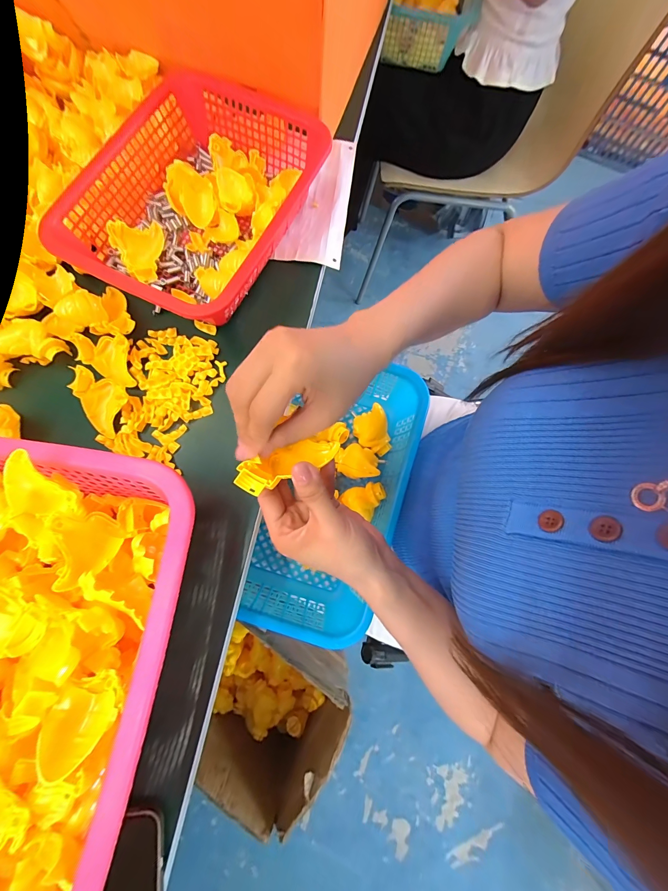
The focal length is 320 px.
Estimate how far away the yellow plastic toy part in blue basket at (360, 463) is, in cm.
43.4
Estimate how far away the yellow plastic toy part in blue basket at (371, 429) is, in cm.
43.9
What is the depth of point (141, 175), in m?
0.331
